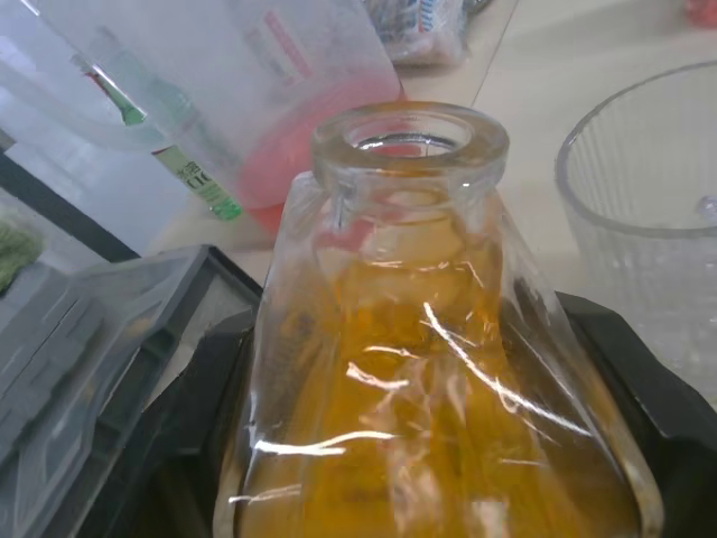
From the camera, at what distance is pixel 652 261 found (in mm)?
116

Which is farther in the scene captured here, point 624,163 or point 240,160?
point 240,160

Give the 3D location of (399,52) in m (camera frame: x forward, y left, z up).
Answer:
(0.432, -0.042, 0.211)

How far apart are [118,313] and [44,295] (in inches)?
1.34

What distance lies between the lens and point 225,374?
65 mm

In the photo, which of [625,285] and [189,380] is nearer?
[189,380]

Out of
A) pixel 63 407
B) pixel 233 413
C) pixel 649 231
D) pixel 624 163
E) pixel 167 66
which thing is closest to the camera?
pixel 233 413

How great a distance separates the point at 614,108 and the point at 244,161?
21.4 centimetres

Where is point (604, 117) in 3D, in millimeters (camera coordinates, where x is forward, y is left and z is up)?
(143, -81, 49)

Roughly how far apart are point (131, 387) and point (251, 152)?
15.9 centimetres

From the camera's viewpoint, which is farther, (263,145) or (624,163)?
(263,145)

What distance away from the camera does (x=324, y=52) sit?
0.865 feet

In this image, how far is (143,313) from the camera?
215mm

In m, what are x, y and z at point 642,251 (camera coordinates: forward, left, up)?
(0.114, -0.075, 0.004)

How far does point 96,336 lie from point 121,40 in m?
0.156

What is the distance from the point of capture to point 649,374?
0.062 m

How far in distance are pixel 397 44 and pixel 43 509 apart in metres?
0.437

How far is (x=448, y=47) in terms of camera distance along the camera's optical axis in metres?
0.395

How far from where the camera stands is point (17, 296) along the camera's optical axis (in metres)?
0.203

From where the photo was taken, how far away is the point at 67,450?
0.566ft

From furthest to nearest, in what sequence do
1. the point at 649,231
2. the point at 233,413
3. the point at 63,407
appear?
the point at 63,407
the point at 649,231
the point at 233,413

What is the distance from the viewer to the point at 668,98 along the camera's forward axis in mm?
140

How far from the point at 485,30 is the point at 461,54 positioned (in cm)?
5.5
